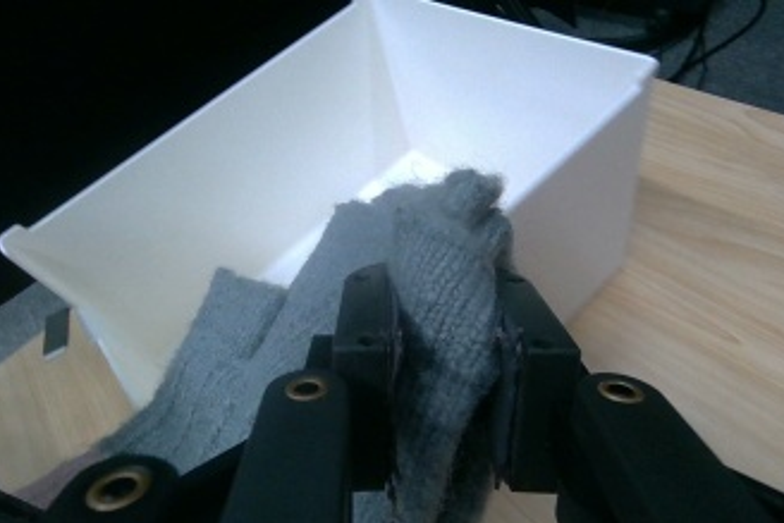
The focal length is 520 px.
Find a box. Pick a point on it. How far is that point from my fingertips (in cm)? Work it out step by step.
Where the fingertips would meet: at (422, 316), depth ≈ 11.2 cm
Box: at (421, 89), depth ≈ 38.1 cm
Forward = object depth − fingertip depth = 38.1 − 11.2 = 26.9 cm
Right of the fingertips ≈ 2.1 cm
Down from the fingertips ≈ -15.1 cm
Total distance = √(forward² + right² + down²) = √(26.9² + 2.1² + (-15.1)²) = 30.9 cm
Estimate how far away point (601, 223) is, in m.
0.280
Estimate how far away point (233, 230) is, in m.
0.377
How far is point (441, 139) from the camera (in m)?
0.410
